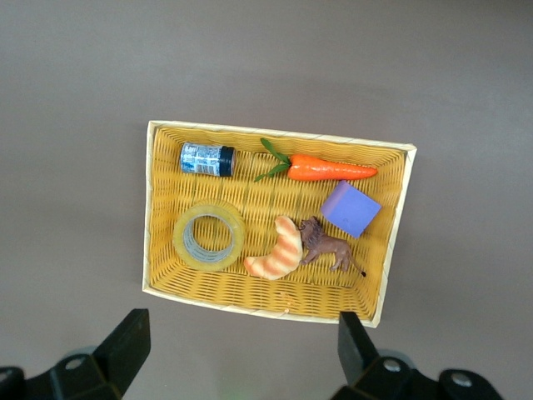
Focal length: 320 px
1. Report the 3D vector pointing from the gripper's fingertips to the tape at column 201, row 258. Axes: x forward, y right, z down. Units: centimetres.
(36.1, -9.9, 3.4)
2. I'm trying to figure out where the croissant is compared to the tips of the gripper fingers. Can you give me x, y, z in centimetres? The axes follow the camera: x forward, y right, z down.
(36.8, 1.8, 4.7)
